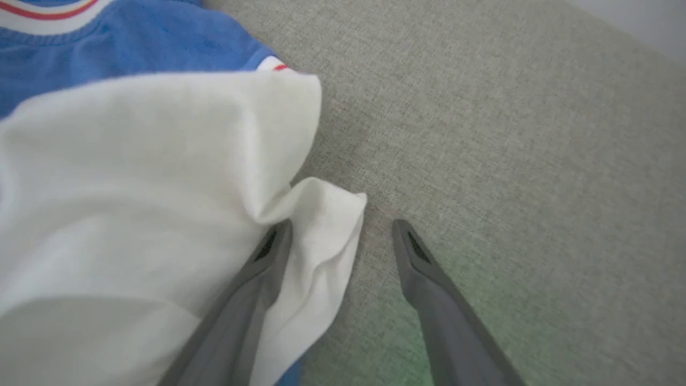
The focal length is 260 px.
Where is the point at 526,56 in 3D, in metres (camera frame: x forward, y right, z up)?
(0.129, 0.094, 0.068)

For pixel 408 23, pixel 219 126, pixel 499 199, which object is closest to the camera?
pixel 219 126

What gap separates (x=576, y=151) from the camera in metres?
0.115

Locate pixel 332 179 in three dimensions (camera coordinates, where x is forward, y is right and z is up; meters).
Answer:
(0.109, -0.003, 0.005)

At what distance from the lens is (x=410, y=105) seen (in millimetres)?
118

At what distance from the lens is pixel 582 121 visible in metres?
0.120

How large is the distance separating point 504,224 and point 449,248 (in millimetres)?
25

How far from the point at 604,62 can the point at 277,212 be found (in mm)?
180

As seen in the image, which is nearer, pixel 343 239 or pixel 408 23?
pixel 343 239

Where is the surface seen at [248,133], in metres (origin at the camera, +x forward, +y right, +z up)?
(0.086, -0.030, 0.019)

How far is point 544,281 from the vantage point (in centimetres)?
10.0

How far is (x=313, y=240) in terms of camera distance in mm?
96

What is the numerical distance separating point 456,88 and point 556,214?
0.069m

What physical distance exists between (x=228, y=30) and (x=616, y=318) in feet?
0.673

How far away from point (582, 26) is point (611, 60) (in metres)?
0.024

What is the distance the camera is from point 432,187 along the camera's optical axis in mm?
108

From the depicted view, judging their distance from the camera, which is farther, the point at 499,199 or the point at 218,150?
the point at 499,199

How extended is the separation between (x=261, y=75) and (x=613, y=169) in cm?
15.5

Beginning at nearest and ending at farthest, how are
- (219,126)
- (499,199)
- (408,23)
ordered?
(219,126) < (499,199) < (408,23)

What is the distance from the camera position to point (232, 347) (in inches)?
2.42

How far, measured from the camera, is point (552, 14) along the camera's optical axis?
138 mm

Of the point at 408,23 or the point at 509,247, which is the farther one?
the point at 408,23

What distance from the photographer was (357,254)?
0.332 feet
